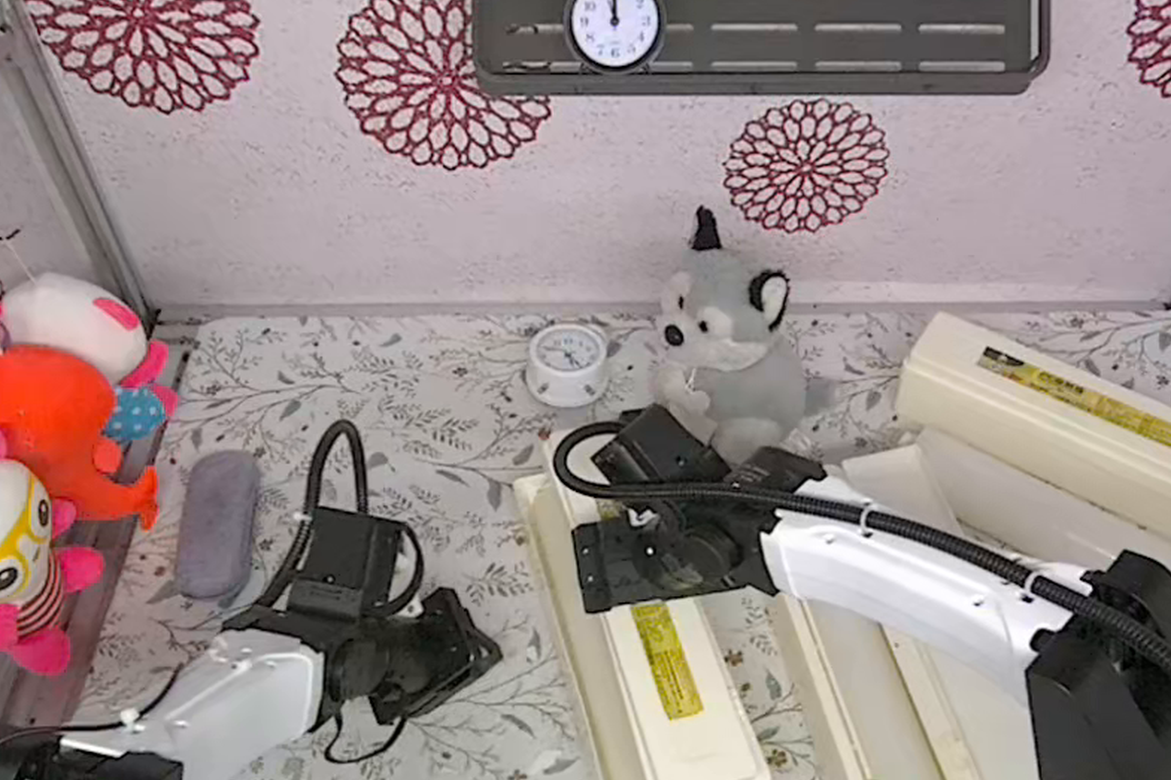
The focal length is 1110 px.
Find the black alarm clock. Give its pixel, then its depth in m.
(615, 12), 0.916 m
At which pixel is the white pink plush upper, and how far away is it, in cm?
(69, 313), 96.0 cm
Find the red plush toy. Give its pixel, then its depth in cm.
(51, 412), 90.2 cm
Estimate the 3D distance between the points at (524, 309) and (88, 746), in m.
0.823
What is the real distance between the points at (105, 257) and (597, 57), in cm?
61.0
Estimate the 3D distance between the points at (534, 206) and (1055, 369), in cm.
55.1
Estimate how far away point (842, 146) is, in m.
1.136
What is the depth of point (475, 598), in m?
1.011
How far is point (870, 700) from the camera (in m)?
0.869
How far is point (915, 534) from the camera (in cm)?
59.7
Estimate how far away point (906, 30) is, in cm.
95.9
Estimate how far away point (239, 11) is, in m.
1.005
